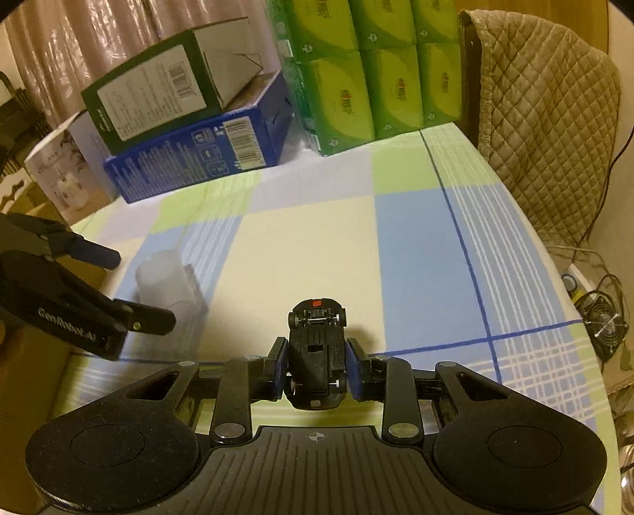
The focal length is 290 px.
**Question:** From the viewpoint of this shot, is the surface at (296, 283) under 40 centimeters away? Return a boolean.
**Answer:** True

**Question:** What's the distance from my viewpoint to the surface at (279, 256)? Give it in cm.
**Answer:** The camera is 27.1 centimeters from the surface at (279, 256).

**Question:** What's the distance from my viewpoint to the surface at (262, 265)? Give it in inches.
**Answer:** Roughly 10.5 inches from the viewpoint.

